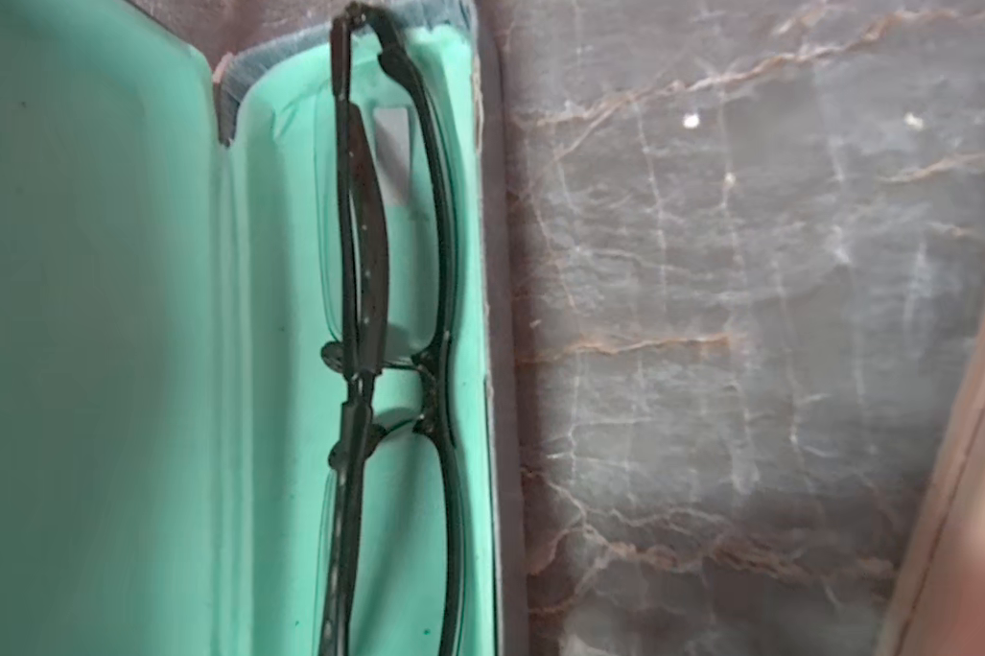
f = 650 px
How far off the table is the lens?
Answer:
13.0 centimeters
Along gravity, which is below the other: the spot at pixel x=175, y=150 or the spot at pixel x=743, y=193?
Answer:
the spot at pixel x=743, y=193
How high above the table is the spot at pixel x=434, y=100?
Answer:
1.5 centimeters
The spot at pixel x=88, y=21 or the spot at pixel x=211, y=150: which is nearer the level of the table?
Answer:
the spot at pixel x=211, y=150
